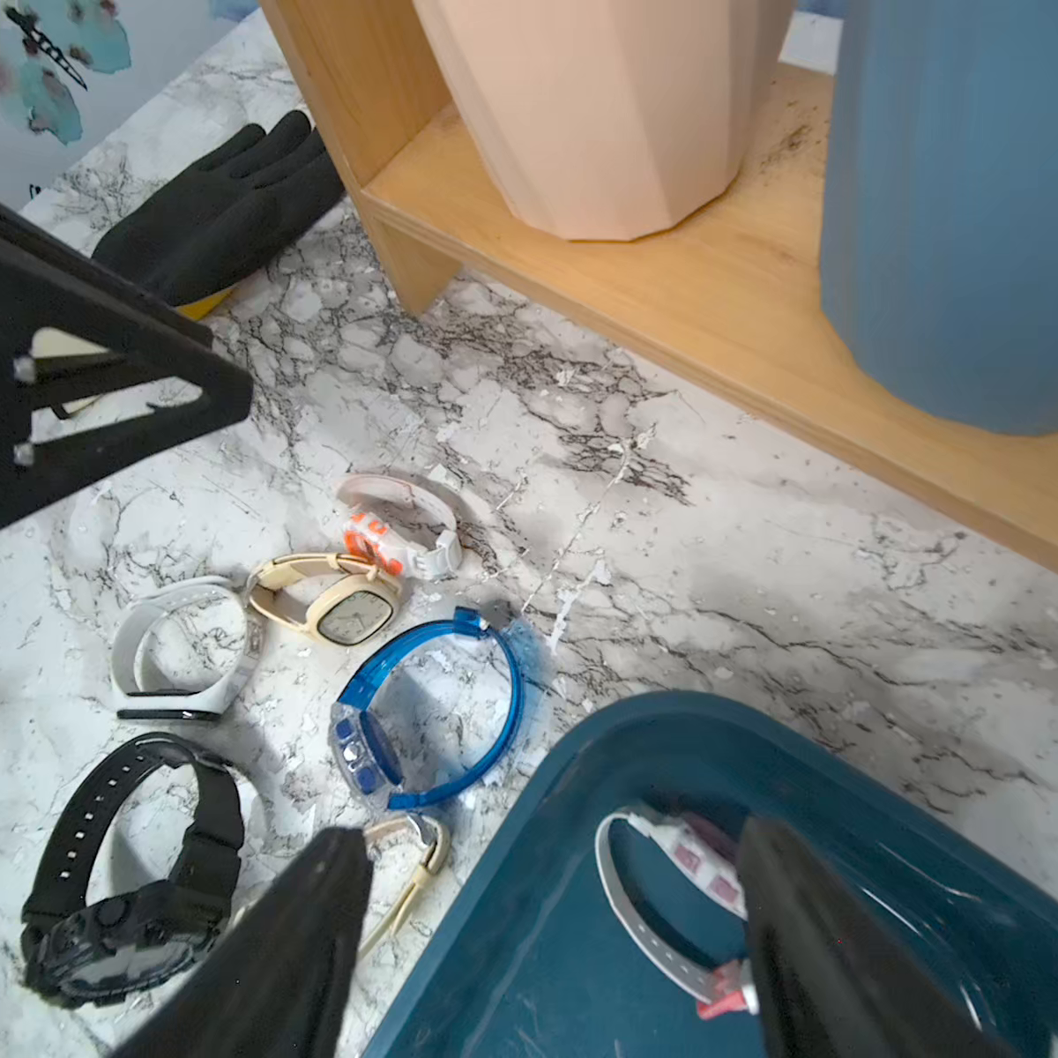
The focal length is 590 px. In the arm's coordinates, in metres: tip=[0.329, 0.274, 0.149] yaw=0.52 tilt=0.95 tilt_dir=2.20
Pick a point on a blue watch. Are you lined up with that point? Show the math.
Blue watch: at (362, 751)
Going straight down, the gripper lands at: (591, 858)
Error right in the picture ≈ -0.080 m
Error up in the picture ≈ 0.031 m
Picture right, in the arm's axes = (cos(yaw), sin(yaw)) = (cos(0.52), sin(0.52)) = (0.868, 0.497)
Picture up, in the arm's axes = (-sin(yaw), cos(yaw)) = (-0.497, 0.868)
Move = error right × picture right + error up × picture up = -0.080 × (0.868, 0.497) + 0.031 × (-0.497, 0.868) = (-0.085, -0.013) m
New position = tip + move = (0.329, 0.274) + (-0.085, -0.013) = (0.244, 0.261) m
Length of the move = √((-0.085)² + (-0.013)²) = 0.086 m
Lined up (within 0.02 m)? 0.086 ≥ 0.02, so no
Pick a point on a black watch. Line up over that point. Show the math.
Black watch: at (103, 949)
Going straight down, the gripper lands at: (591, 858)
Error right in the picture ≈ -0.153 m
Error up in the picture ≈ -0.026 m
Picture right, in the arm's axes = (cos(yaw), sin(yaw)) = (cos(0.52), sin(0.52)) = (0.868, 0.497)
Picture up, in the arm's axes = (-sin(yaw), cos(yaw)) = (-0.497, 0.868)
Move = error right × picture right + error up × picture up = -0.153 × (0.868, 0.497) + (-0.026) × (-0.497, 0.868) = (-0.120, -0.099) m
New position = tip + move = (0.329, 0.274) + (-0.120, -0.099) = (0.209, 0.175) m
Length of the move = √((-0.120)² + (-0.099)²) = 0.156 m
Lined up before the move (within 0.02 m)? 0.156 ≥ 0.02, so no
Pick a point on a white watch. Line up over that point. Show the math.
White watch: at (145, 692)
Going straight down, the gripper lands at: (591, 858)
Error right in the picture ≈ -0.196 m
Error up in the picture ≈ 0.058 m
Picture right, in the arm's axes = (cos(yaw), sin(yaw)) = (cos(0.52), sin(0.52)) = (0.868, 0.497)
Picture up, in the arm's axes = (-sin(yaw), cos(yaw)) = (-0.497, 0.868)
Move = error right × picture right + error up × picture up = -0.196 × (0.868, 0.497) + 0.058 × (-0.497, 0.868) = (-0.199, -0.047) m
New position = tip + move = (0.329, 0.274) + (-0.199, -0.047) = (0.130, 0.227) m
Length of the move = √((-0.199)² + (-0.047)²) = 0.204 m
Lined up before the move (within 0.02 m)? 0.204 ≥ 0.02, so no
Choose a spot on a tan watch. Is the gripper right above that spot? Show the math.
Tan watch: at (356, 604)
Going straight down, the gripper lands at: (591, 858)
Error right in the picture ≈ -0.095 m
Error up in the picture ≈ 0.088 m
Picture right, in the arm's axes = (cos(yaw), sin(yaw)) = (cos(0.52), sin(0.52)) = (0.868, 0.497)
Picture up, in the arm's axes = (-sin(yaw), cos(yaw)) = (-0.497, 0.868)
Move = error right × picture right + error up × picture up = -0.095 × (0.868, 0.497) + 0.088 × (-0.497, 0.868) = (-0.126, 0.029) m
New position = tip + move = (0.329, 0.274) + (-0.126, 0.029) = (0.203, 0.303) m
Length of the move = √((-0.126)² + 0.029²) = 0.129 m
Lined up (within 0.02 m)? 0.129 ≥ 0.02, so no
